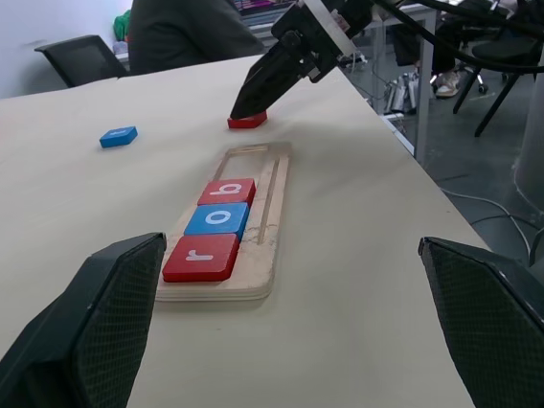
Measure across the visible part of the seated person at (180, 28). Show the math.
Real span ≈ 30.3 cm
Edge pixels: (129, 34), (241, 21)
Span in pixels = √((241 − 129)² + (34 − 21)²) = 113 px
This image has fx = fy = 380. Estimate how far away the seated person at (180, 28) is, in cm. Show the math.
Distance = focal length × real span / span in pixels = 380 × 30.3 / 113 = 101.9 cm
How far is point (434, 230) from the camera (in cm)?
19.1
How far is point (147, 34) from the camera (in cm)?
96.5
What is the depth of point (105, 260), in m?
0.076
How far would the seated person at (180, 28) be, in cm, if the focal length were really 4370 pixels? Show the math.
Distance = focal length × real span / span in pixels = 4370 × 30.3 / 113 = 1171.8 cm
